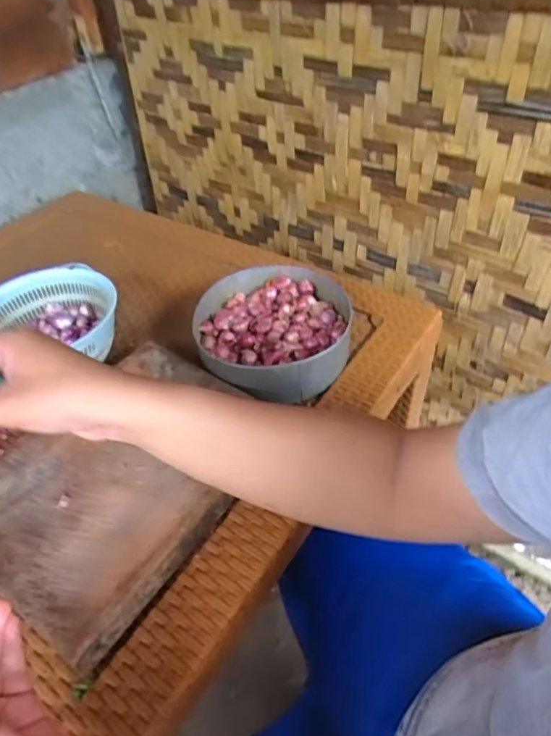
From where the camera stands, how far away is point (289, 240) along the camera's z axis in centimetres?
100.1

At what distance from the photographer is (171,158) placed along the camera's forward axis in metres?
1.073

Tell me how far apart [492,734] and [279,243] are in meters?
0.845

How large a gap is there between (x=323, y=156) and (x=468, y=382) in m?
0.480

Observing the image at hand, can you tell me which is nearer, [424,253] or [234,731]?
[424,253]

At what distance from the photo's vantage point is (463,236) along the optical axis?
781mm

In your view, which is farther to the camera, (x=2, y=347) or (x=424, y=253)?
(x=424, y=253)

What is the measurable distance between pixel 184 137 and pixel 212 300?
0.481 m

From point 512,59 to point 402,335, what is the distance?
0.358m

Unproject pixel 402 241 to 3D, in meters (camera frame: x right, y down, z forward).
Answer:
(0.212, -0.211, 0.852)

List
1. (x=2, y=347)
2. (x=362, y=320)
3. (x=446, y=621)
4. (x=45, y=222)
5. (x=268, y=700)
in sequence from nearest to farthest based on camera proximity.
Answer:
(x=2, y=347) < (x=446, y=621) < (x=362, y=320) < (x=45, y=222) < (x=268, y=700)

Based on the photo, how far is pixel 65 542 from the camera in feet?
1.605

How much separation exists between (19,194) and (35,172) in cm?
5.9

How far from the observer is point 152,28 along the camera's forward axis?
912 mm

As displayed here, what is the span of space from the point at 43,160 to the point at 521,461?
106.1cm

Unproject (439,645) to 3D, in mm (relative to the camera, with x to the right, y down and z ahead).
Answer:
(158, 265, 526)

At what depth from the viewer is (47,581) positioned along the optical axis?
46.2 cm

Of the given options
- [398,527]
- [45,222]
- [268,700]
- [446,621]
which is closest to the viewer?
[398,527]

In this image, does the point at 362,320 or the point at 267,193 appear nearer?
the point at 362,320

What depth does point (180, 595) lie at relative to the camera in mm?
471

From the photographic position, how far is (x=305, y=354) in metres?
0.635

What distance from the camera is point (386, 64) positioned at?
2.265 ft

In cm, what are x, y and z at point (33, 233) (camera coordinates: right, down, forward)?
(-44.6, -24.9, 94.1)
